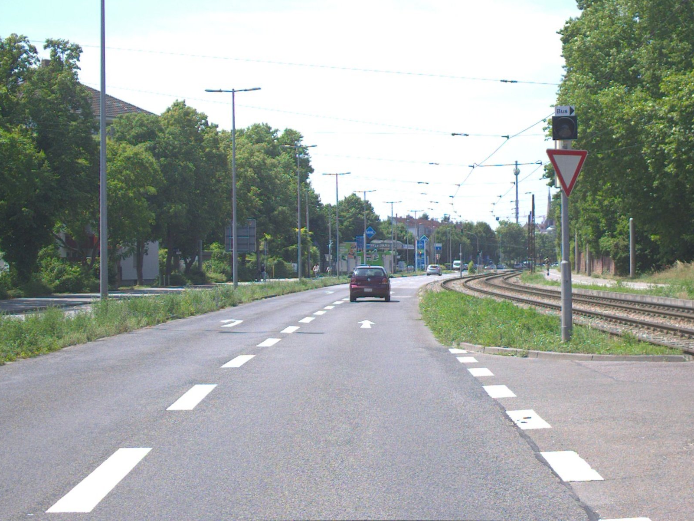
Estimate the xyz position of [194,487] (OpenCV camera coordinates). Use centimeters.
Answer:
(-102, 151, 993)

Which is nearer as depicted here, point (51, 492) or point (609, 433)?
point (51, 492)

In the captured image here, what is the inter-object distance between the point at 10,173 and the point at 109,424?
5512 cm

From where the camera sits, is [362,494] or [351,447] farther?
[351,447]

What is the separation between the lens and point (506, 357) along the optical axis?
2374 centimetres

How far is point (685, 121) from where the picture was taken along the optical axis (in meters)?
79.2

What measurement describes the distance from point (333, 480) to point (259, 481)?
51 centimetres

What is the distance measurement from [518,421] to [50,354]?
41.9 feet

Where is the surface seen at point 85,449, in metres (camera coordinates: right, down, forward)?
(-2.15, 1.54, 12.26)

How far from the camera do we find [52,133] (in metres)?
79.3

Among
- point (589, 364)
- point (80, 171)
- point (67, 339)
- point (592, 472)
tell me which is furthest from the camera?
point (80, 171)

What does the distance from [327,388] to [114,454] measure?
6452mm

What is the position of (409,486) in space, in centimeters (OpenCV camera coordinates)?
(42, 150, 997)

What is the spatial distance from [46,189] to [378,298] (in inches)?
711

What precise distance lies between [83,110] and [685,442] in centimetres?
6886

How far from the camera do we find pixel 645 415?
13.8 metres

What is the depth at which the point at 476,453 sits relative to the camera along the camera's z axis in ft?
38.4

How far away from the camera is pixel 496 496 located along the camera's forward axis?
9.42 m

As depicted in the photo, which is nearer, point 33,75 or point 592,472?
point 592,472

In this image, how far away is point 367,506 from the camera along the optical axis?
912cm

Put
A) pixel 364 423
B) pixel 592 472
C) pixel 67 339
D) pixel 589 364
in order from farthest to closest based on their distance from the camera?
pixel 67 339 > pixel 589 364 > pixel 364 423 > pixel 592 472

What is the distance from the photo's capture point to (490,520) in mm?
8585

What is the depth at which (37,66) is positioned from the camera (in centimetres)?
7740
